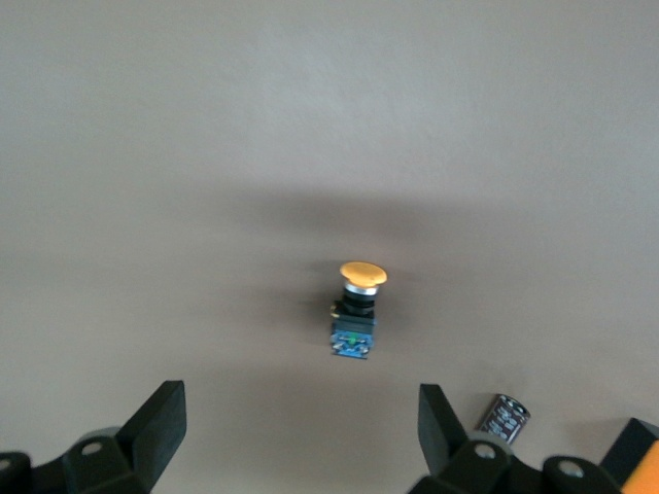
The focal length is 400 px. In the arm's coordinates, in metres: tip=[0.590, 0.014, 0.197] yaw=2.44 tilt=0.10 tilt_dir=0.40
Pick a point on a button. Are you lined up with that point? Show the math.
Button: pixel (354, 310)
Where the gripper would land: (327, 271)
Offset right in the image ≈ 0.024 m
Offset up in the image ≈ -0.027 m
Image right, in the arm's axes = (cos(yaw), sin(yaw)) = (cos(2.44), sin(2.44)) = (-0.764, 0.645)
Image up, in the arm's axes = (-sin(yaw), cos(yaw)) = (-0.645, -0.764)
Move = offset right × image right + offset up × image up = 0.024 × (-0.764, 0.645) + (-0.027) × (-0.645, -0.764) = (-0.001, 0.036) m
Target = tip + move = (0.590, 0.014) + (-0.001, 0.036) = (0.589, 0.050) m
Length of the move = √((-0.001)² + 0.036²) = 0.036 m
Lined up (within 0.02 m)? 0.036 ≥ 0.02, so no
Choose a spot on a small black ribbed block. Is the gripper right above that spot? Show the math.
Small black ribbed block: pixel (624, 451)
Where the gripper would land: (327, 271)
Offset right in the image ≈ 0.280 m
Offset up in the image ≈ -0.177 m
Image right, in the arm's axes = (cos(yaw), sin(yaw)) = (cos(2.44), sin(2.44)) = (-0.764, 0.645)
Image up, in the arm's axes = (-sin(yaw), cos(yaw)) = (-0.645, -0.764)
Move = offset right × image right + offset up × image up = 0.280 × (-0.764, 0.645) + (-0.177) × (-0.645, -0.764) = (-0.100, 0.316) m
Target = tip + move = (0.590, 0.014) + (-0.100, 0.316) = (0.490, 0.330) m
Length of the move = √((-0.100)² + 0.316²) = 0.331 m
Lined up (within 0.02 m)? 0.331 ≥ 0.02, so no
